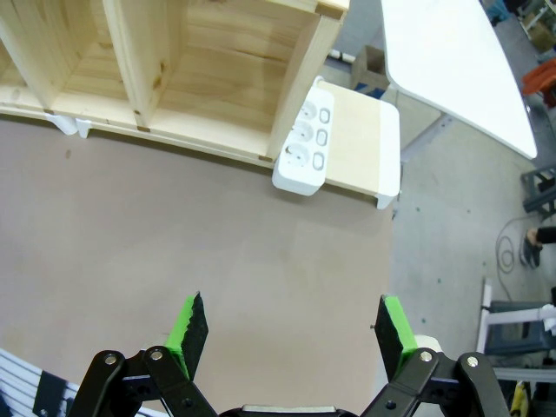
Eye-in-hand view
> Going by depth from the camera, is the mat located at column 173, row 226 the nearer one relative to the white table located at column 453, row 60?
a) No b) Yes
b
